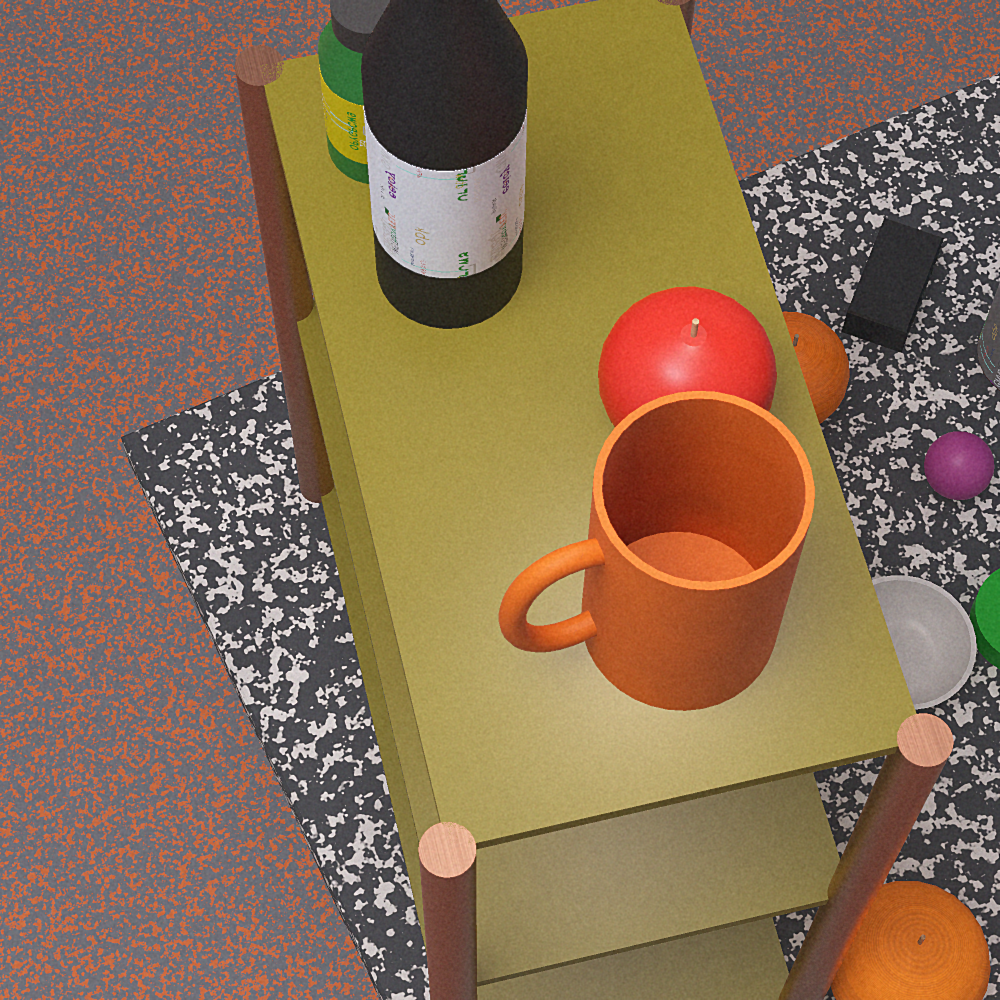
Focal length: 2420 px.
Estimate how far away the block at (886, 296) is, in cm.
150.0
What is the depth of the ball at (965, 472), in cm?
136.8
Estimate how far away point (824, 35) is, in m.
2.583
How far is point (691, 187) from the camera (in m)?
1.010
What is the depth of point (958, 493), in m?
1.381
